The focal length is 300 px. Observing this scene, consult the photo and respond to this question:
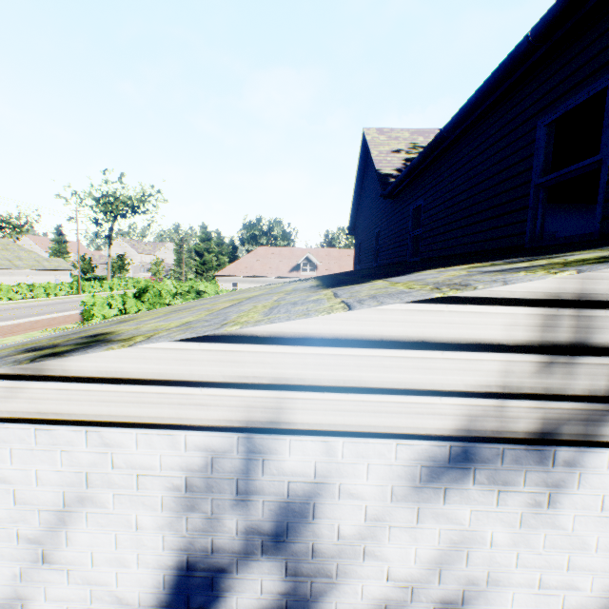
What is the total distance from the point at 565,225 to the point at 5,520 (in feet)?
47.1

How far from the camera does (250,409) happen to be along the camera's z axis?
1.08m

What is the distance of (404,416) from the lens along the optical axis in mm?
1066

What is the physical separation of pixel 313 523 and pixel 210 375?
665 mm

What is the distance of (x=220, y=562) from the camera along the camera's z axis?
1.14m

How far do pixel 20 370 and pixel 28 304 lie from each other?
40767 millimetres

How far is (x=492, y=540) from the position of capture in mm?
1105

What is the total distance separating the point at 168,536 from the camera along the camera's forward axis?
1.14 metres

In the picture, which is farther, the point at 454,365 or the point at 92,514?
the point at 92,514

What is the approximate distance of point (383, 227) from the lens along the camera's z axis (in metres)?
12.3

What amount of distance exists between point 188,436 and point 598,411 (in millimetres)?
1429

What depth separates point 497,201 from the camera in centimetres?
468

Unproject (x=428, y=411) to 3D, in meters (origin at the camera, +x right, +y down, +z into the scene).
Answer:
(0.43, 0.37, 1.06)

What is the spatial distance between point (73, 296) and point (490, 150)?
48.8 m

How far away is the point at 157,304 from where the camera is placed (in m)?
27.6

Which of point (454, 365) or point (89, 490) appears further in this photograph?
point (89, 490)

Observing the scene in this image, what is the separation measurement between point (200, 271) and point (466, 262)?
43680 millimetres

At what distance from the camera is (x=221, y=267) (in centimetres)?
5006

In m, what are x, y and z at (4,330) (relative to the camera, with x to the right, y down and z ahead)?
(-16.67, 1.45, 16.91)

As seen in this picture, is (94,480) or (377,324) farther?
(94,480)

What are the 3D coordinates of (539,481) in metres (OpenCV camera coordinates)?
(0.83, 0.63, 1.08)
